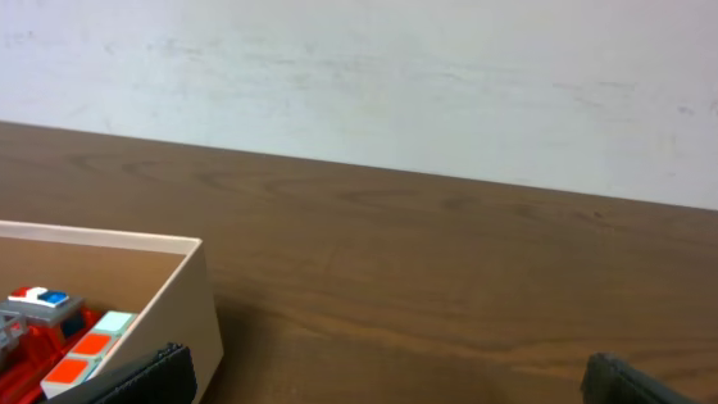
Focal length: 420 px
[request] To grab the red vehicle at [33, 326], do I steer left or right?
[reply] Should be left.
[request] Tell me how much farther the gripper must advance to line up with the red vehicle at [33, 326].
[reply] 11.5 cm in the pointing direction.
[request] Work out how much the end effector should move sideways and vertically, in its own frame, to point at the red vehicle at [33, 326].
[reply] Shift 19.9 cm left and 7.5 cm down.
